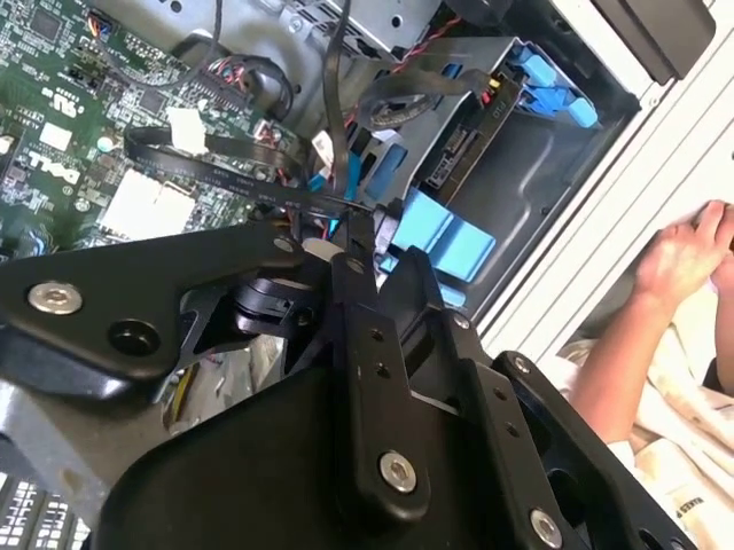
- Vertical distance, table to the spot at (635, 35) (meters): 0.163
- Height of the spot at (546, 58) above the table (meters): 0.149
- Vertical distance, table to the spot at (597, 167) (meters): 0.160
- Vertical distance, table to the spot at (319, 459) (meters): 0.272
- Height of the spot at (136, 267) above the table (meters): 0.240
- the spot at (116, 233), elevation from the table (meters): 0.016
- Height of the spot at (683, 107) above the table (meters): 0.000
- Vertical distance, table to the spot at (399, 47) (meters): 0.090
